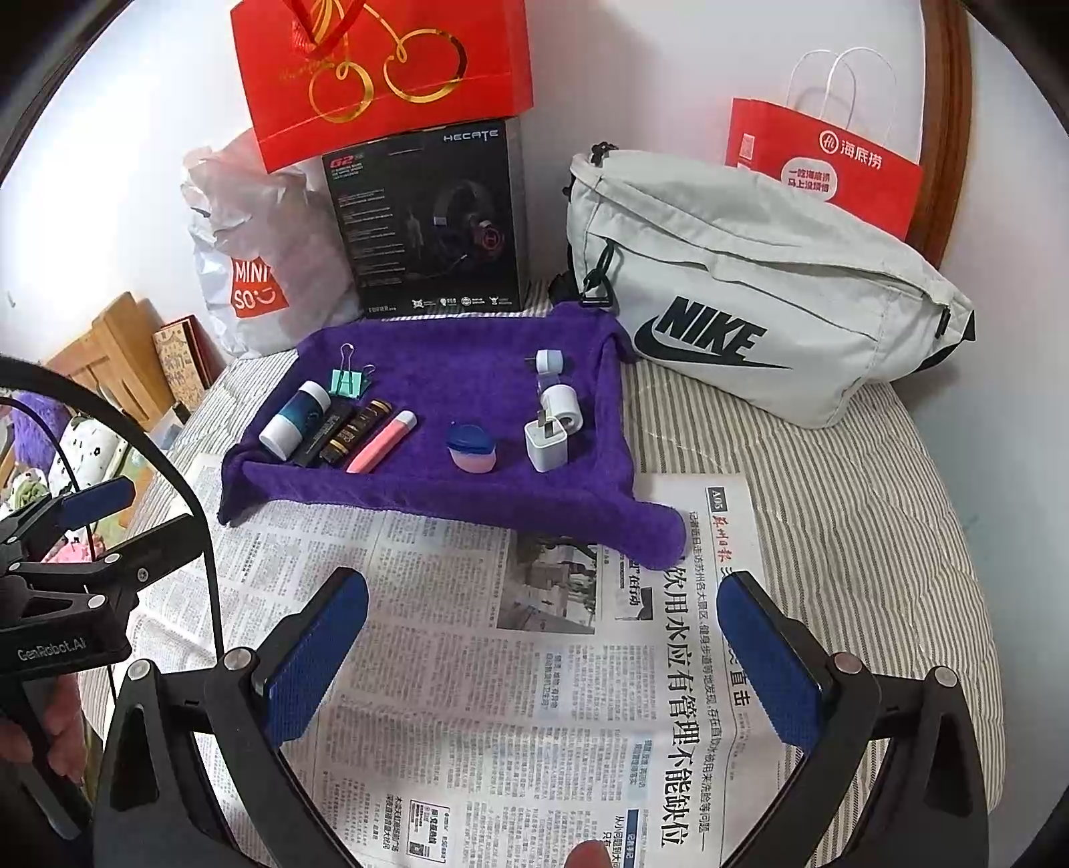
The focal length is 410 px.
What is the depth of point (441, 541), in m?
0.278
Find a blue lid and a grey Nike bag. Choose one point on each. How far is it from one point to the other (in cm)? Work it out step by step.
Blue lid: at (466, 438), depth: about 28.9 cm
Grey Nike bag: at (740, 282), depth: about 28.7 cm
Gap across the image: about 25.2 cm
Depth gap = 28.9 - 28.7 = 0.2 cm
Straight-line distance = sqrt(gap across the image^2 + depth gap^2) = sqrt(25.2^2 + 0.2^2) = 25.2 cm
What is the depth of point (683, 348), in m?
0.344
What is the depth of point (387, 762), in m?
0.175
